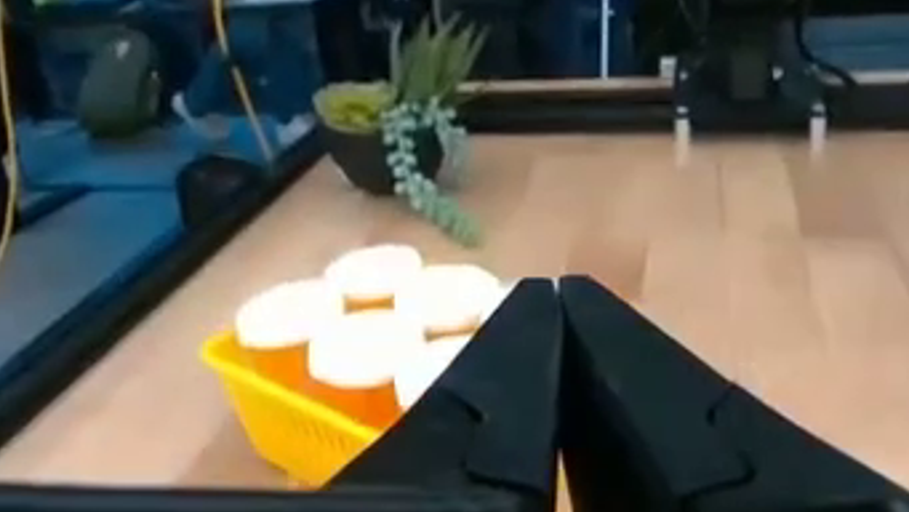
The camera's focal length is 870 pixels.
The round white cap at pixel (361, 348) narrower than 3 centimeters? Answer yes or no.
No.
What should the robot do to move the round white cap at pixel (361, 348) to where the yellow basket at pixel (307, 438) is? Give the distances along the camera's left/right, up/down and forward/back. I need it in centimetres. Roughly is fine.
left by 2, down by 4, forward by 0
